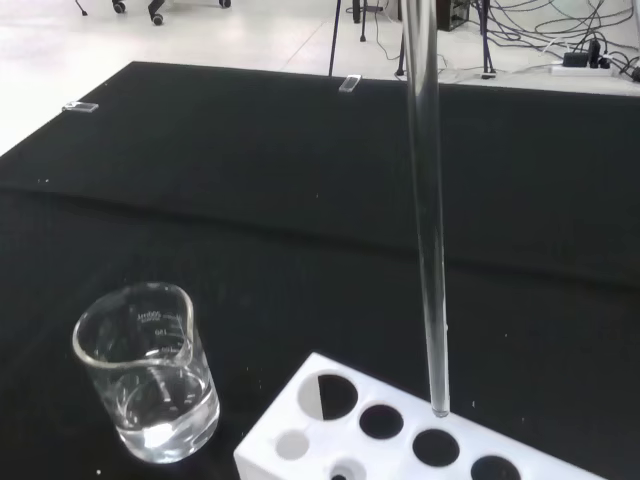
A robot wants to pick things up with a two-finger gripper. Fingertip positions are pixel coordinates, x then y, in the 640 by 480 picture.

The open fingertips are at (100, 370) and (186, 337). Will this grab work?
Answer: No

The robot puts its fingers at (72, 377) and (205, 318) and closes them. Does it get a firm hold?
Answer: Yes

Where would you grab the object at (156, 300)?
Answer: [[68, 384], [215, 324]]

